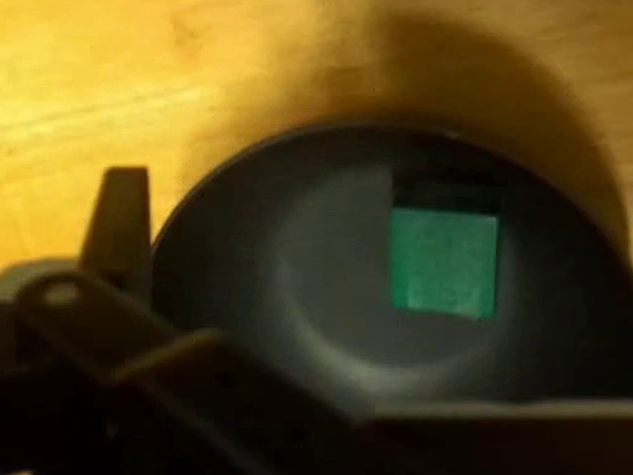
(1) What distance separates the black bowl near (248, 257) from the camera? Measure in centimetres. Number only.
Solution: 37.2
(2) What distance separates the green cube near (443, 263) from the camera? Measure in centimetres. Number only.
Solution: 34.4
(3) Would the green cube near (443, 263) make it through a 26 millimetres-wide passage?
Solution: No
